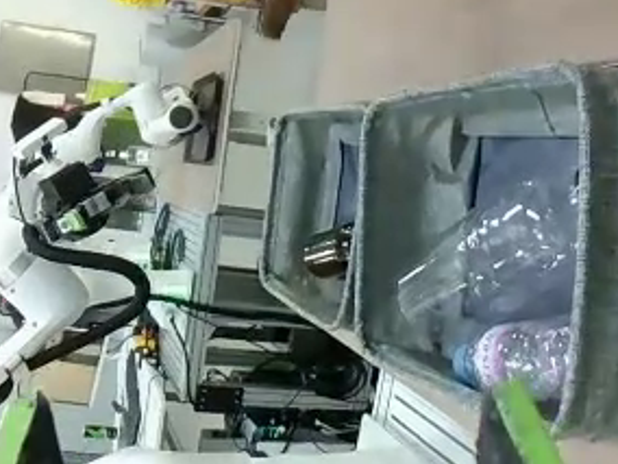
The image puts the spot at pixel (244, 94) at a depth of 2326 millimetres.
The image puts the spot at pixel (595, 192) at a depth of 407 millimetres.
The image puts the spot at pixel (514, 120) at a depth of 600 millimetres.
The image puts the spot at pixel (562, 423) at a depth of 417 millimetres.
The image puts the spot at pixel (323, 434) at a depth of 2498 millimetres.
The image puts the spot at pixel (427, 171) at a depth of 695 millimetres.
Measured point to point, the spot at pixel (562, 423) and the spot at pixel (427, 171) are 323 millimetres apart.
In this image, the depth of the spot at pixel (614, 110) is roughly 411 millimetres.
